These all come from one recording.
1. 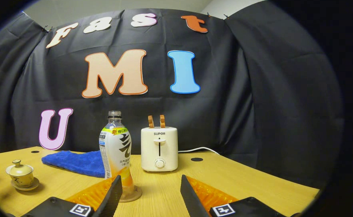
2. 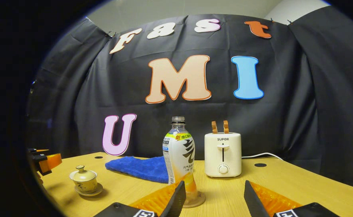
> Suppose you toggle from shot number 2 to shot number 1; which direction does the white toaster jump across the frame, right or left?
Left.
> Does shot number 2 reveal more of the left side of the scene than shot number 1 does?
Yes.
